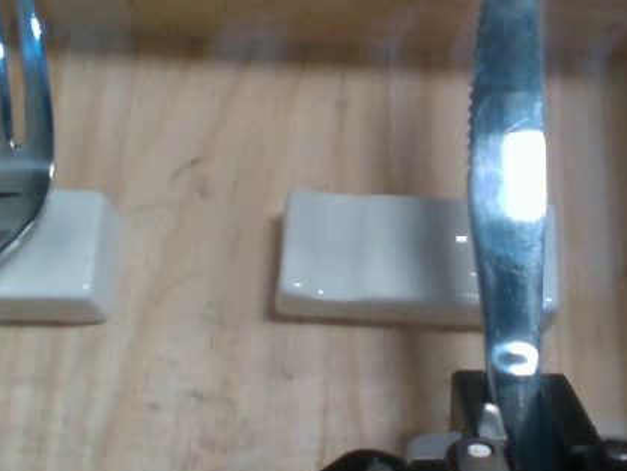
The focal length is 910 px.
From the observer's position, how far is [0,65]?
25.8cm

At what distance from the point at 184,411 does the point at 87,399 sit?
1.01 inches

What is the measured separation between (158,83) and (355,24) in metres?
0.063

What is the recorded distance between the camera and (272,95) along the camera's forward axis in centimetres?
28.4

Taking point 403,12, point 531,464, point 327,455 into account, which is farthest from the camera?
point 403,12

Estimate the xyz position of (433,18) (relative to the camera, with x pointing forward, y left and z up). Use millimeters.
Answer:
(280, -37, 66)

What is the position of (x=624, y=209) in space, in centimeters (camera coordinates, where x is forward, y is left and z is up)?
(26.8, -9.2, 0.8)

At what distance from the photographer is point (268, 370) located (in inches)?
9.73

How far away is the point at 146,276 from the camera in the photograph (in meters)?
0.259

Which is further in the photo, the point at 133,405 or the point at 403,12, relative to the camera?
the point at 403,12

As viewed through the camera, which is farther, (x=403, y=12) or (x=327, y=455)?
(x=403, y=12)

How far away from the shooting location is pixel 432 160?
275mm

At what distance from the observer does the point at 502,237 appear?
0.176 meters

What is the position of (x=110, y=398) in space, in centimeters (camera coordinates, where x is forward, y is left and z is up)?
(24.4, 5.4, -4.4)

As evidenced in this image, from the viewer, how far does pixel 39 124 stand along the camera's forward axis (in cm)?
25.2

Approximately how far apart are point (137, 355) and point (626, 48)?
0.577 ft

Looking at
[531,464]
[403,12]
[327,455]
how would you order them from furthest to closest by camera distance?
1. [403,12]
2. [327,455]
3. [531,464]

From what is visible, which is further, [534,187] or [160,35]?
[160,35]

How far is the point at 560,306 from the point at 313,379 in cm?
7.3

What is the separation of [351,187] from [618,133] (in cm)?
8.5

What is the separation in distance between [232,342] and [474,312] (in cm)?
6.7

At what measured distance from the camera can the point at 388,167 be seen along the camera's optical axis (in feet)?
0.898

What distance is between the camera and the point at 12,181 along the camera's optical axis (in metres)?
0.246
